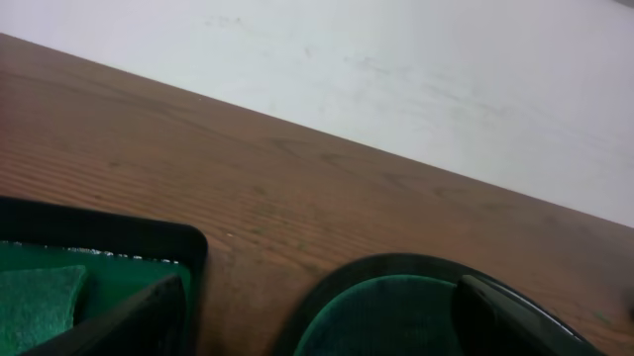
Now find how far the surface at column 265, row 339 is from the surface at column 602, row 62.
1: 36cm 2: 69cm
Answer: 2: 69cm
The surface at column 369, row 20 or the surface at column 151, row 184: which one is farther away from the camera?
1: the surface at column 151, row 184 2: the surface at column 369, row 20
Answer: 2: the surface at column 369, row 20
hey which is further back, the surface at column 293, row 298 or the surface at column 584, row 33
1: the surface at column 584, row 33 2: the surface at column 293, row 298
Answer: 1: the surface at column 584, row 33
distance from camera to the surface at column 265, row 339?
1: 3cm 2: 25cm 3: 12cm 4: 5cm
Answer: 2: 25cm
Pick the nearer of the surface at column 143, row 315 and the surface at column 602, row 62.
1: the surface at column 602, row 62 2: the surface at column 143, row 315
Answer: 2: the surface at column 143, row 315
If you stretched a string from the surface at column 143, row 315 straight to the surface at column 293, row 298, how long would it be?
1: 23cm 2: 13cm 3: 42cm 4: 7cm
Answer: 1: 23cm
